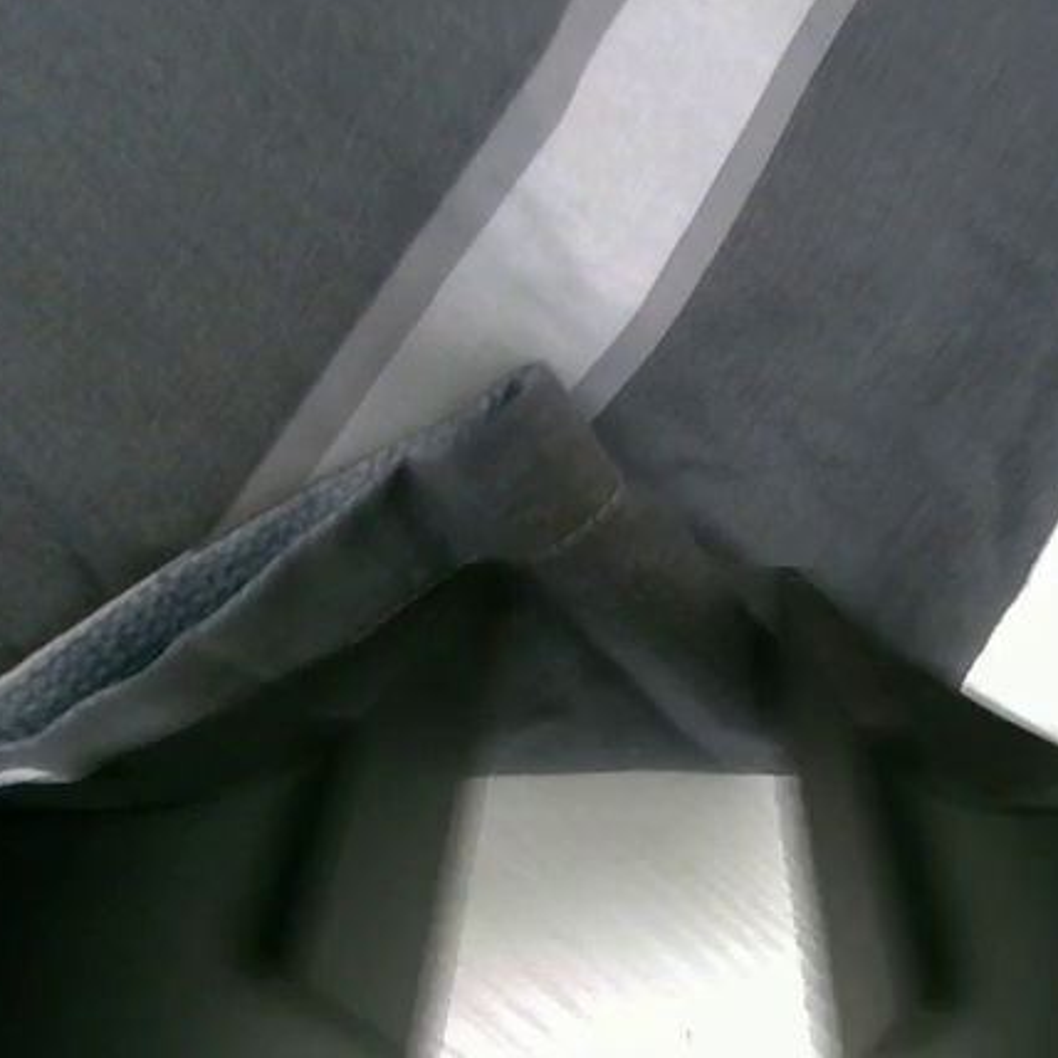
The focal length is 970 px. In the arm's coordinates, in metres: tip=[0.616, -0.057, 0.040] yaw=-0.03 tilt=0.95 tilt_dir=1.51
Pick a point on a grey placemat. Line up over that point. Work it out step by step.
Grey placemat: pixel (161, 169)
Going straight down, the gripper lands at: (624, 584)
Offset right in the image: about -0.072 m
Offset up in the image: about 0.065 m
Image right, in the arm's axes = (cos(yaw), sin(yaw)) = (cos(-0.03), sin(-0.03)) = (1.000, -0.030)
Image up, in the arm's axes = (-sin(yaw), cos(yaw)) = (0.030, 1.000)
Move = offset right * image right + offset up * image up = -0.072 * (1.000, -0.030) + 0.065 * (0.030, 1.000) = (-0.070, 0.067) m
New position = tip + move = (0.616, -0.057) + (-0.070, 0.067) = (0.546, 0.010) m
Length of the move = sqrt((-0.070)^2 + 0.067^2) = 0.097 m
Lined up before moving (within 0.02 m)? 0.097 >= 0.02, so no
